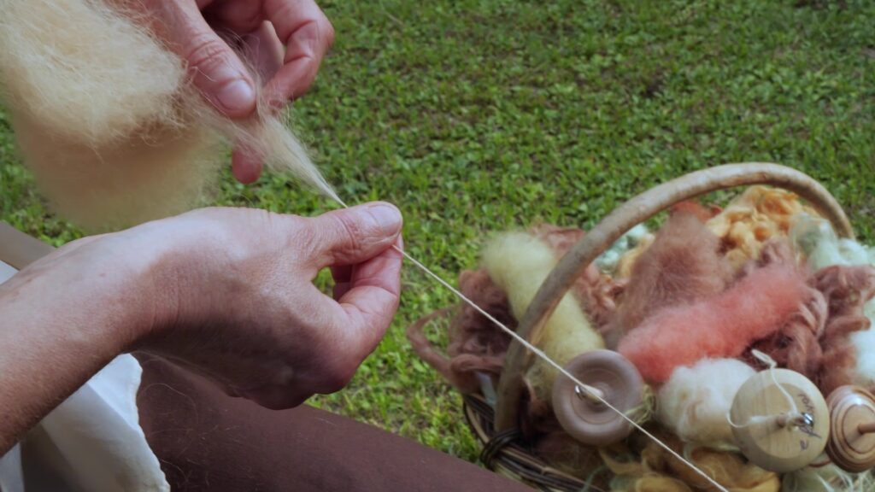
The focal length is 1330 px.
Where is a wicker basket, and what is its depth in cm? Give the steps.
Position in the image: (562, 278)
Edge pixels: (478, 436), (762, 163)
Size in the image = √((762 − 478)² + (436 − 163)²) = 394 px
True size ≈ 31.6 cm
Depth = focal length × true size ÷ size in the image = 1330 × 31.6 ÷ 394 = 106.7 cm
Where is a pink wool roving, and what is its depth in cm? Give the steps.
Position in the image: (715, 322)
Edge pixels: (631, 360), (804, 284)
Size in the image = √((804 − 631)² + (360 − 284)²) = 189 px
True size ≈ 15.4 cm
Depth = focal length × true size ÷ size in the image = 1330 × 15.4 ÷ 189 = 108.4 cm
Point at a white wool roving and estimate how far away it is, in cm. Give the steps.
Position in the image: (520, 289)
Edge pixels: (505, 234), (568, 360)
Size in the image = √((568 − 505)² + (360 − 234)²) = 141 px
True size ≈ 12.1 cm
Depth = focal length × true size ÷ size in the image = 1330 × 12.1 ÷ 141 = 114.1 cm
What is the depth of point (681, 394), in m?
1.030
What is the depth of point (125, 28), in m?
0.872
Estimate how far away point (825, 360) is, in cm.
106.8
